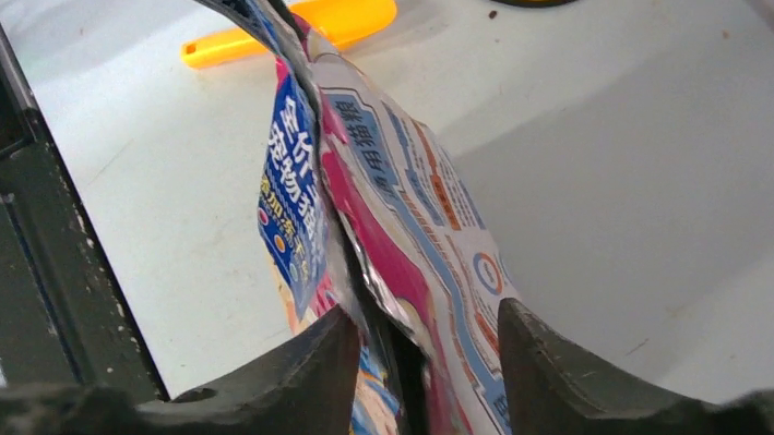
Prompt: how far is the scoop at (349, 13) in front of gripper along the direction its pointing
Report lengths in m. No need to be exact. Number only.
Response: 0.38

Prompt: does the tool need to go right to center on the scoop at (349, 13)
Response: No.

